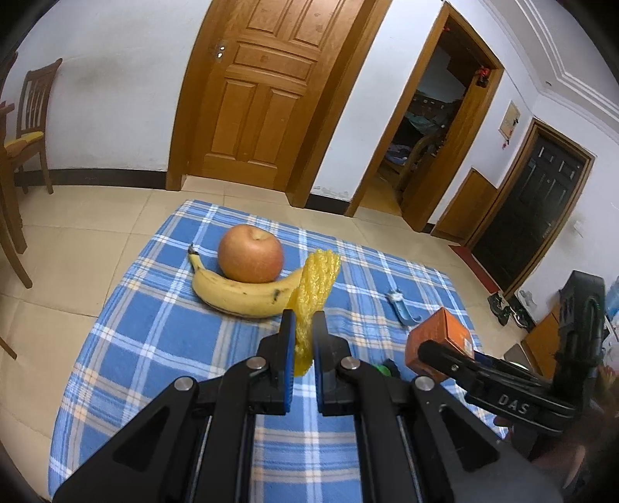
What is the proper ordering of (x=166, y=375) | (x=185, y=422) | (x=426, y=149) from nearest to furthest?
(x=185, y=422), (x=166, y=375), (x=426, y=149)

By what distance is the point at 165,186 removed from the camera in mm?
1295

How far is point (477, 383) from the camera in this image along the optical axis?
94 millimetres

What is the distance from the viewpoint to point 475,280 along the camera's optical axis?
1951mm

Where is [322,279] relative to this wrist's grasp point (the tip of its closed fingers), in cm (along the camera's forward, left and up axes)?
(1.1, -1.0, 2.1)

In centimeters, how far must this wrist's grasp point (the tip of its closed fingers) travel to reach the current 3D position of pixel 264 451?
12.5

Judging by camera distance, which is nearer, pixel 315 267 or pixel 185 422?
pixel 185 422

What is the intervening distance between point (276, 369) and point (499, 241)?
317.3 centimetres

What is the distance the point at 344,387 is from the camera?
68 millimetres

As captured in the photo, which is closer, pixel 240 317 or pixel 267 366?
pixel 267 366

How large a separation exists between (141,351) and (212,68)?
1.633 metres

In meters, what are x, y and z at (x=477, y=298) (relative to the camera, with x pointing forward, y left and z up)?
(1.673, -1.504, -0.378)

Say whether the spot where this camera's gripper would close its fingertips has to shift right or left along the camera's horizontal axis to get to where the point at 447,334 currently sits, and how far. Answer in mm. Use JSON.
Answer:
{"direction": "right", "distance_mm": 111}

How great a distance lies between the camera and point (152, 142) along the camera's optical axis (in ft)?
3.551

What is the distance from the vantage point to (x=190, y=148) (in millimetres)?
1394

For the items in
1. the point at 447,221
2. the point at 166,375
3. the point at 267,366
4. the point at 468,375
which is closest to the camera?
the point at 267,366

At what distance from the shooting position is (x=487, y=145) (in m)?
1.695

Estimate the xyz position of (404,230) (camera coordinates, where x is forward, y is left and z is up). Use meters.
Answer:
(2.158, -0.948, 0.250)

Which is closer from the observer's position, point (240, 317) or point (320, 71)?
point (240, 317)

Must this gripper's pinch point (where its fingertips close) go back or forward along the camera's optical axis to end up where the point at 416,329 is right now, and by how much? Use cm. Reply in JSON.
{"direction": "forward", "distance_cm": 6.8}

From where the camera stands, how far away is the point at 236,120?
1.373 metres

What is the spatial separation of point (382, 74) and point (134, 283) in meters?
1.660

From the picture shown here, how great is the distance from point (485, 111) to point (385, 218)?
1.535 metres

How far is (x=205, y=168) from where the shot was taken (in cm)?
153.3

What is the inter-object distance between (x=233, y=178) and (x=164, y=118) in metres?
0.725

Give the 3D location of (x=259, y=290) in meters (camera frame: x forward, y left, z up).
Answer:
(0.227, 0.046, -0.034)

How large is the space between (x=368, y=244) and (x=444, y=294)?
1.272m
